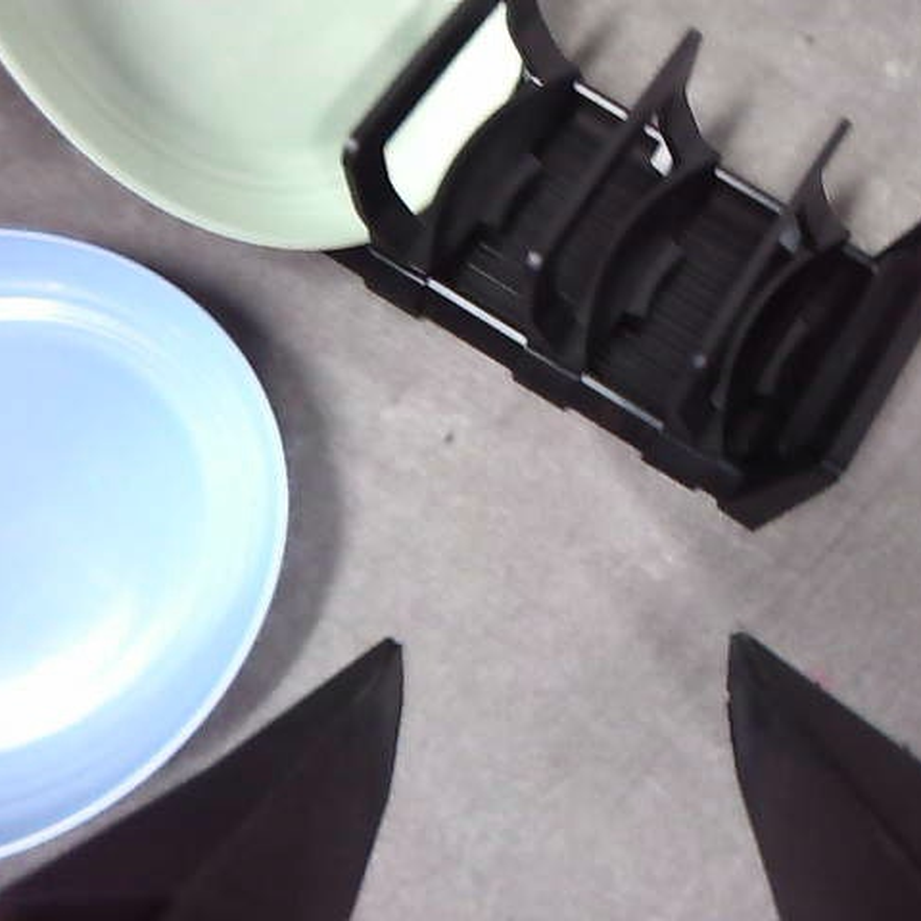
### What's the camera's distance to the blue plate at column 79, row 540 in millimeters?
about 287 mm

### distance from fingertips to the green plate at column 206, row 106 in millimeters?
about 241 mm

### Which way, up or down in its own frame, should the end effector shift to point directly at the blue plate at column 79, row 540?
down

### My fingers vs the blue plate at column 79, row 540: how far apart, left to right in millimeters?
left 161 mm

